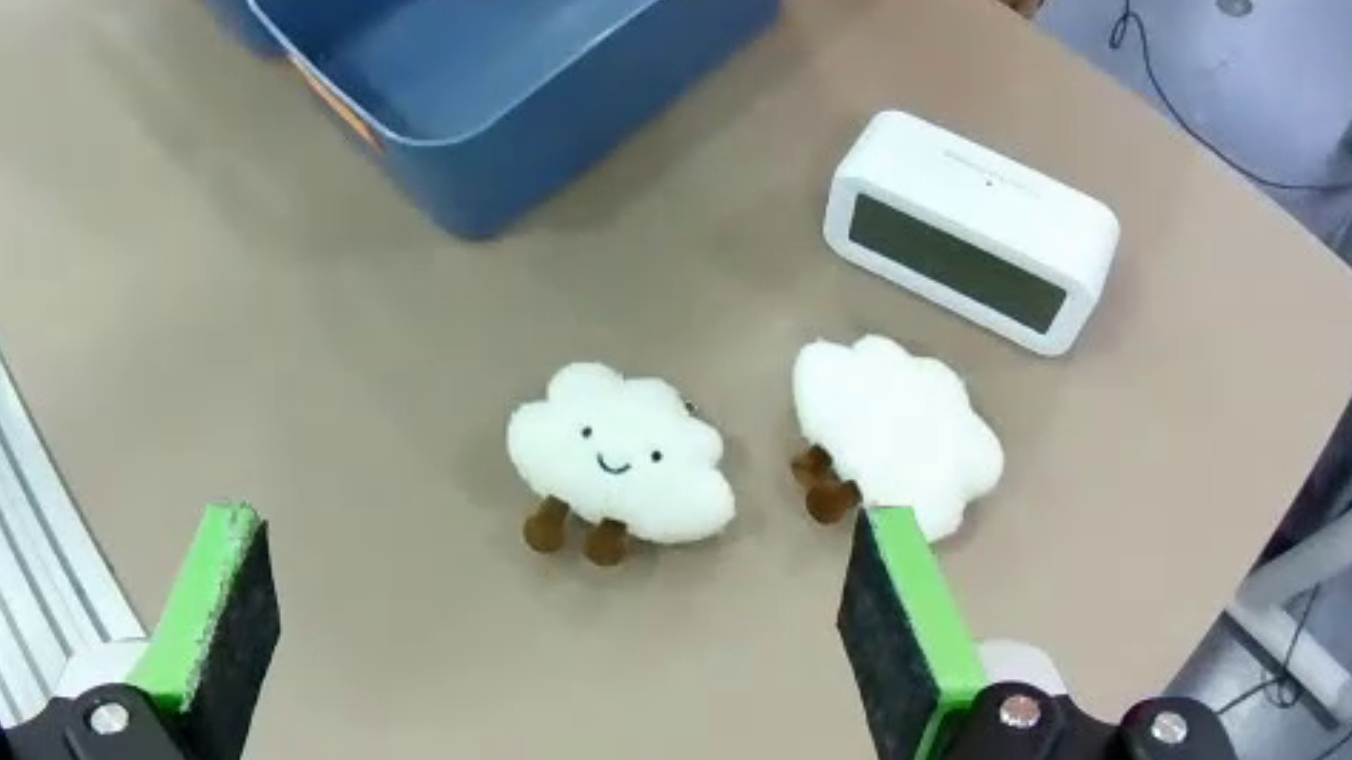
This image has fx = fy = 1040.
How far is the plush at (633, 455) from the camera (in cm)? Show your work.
Actual size ≈ 8.8 cm
Edges: (523, 478), (721, 437)
Size in the image = √((721 - 523)² + (478 - 437)²) = 202 px
Depth = focal length · actual size / size in the image = 1040 · 8.8 / 202 = 45.3 cm
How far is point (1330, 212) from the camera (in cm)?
139.1
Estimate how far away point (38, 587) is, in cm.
63.5
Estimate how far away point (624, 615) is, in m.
0.44
